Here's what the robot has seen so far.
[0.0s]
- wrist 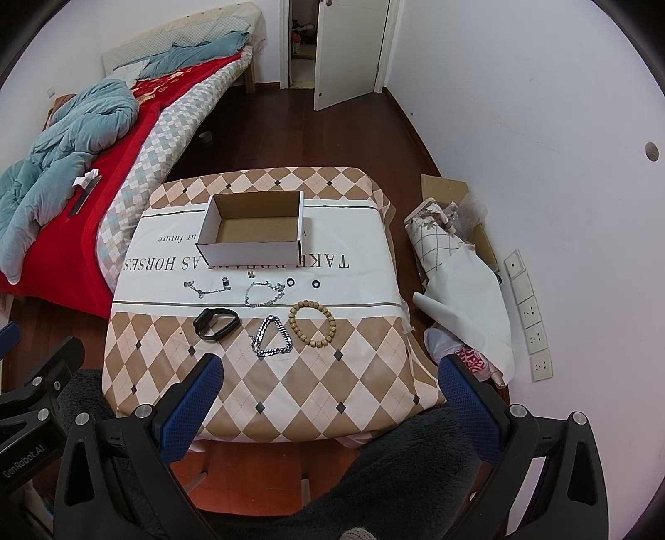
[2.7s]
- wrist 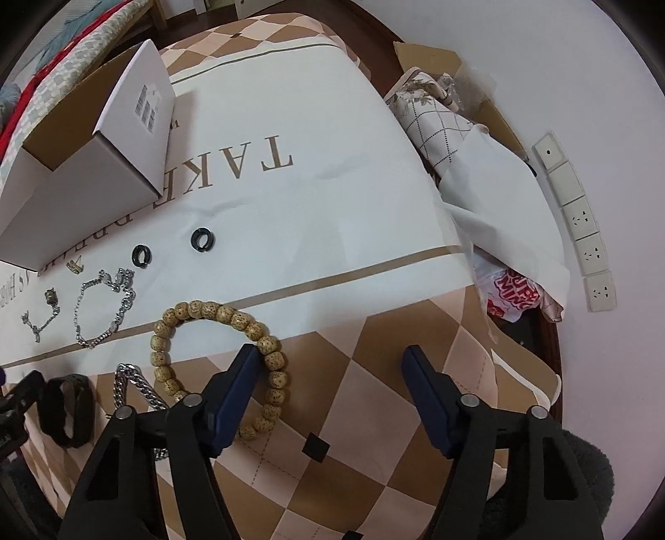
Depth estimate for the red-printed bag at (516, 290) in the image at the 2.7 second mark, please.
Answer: 41.8cm
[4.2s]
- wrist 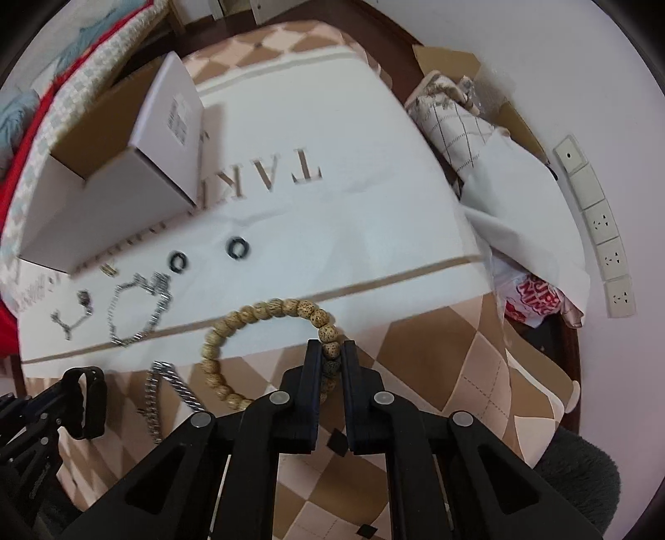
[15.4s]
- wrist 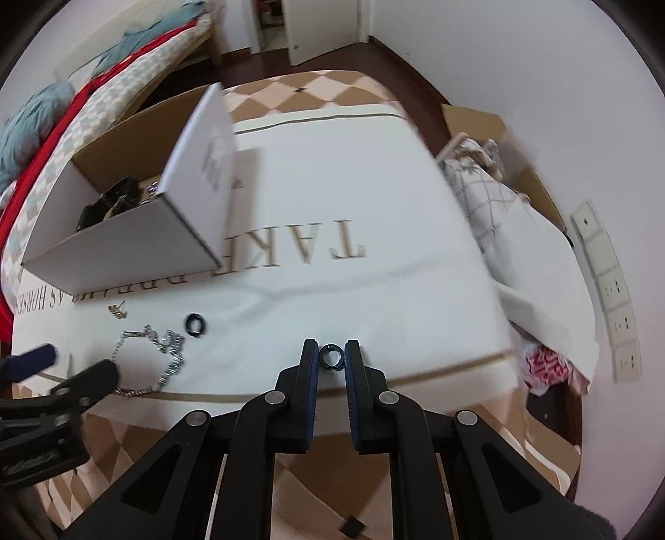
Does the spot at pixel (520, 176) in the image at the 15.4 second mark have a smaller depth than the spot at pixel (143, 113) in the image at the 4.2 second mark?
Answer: No
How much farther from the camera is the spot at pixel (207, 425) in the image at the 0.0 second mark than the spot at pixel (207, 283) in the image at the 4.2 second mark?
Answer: 17.5cm
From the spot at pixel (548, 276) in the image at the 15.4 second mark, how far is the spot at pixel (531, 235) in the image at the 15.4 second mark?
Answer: 10.2cm
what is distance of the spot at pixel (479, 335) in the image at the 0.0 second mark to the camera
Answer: 66.2cm
